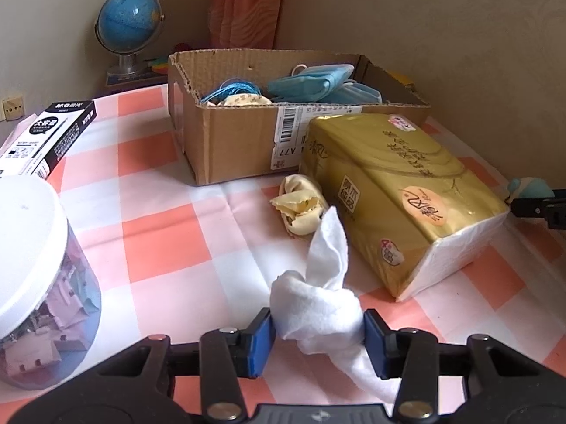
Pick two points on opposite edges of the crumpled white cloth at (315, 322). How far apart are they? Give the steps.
Real size ≈ 3.7 cm
Opposite edges: (279, 336), (361, 306)
Apparent size = √((361 - 279)² + (336 - 306)²) = 87 px
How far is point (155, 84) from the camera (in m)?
0.859
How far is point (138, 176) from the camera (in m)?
0.237
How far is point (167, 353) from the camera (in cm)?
8.5
